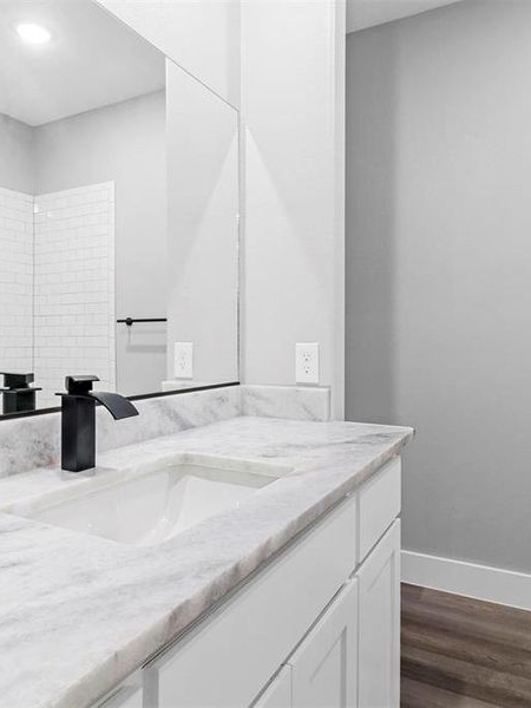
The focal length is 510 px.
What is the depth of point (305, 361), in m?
1.57
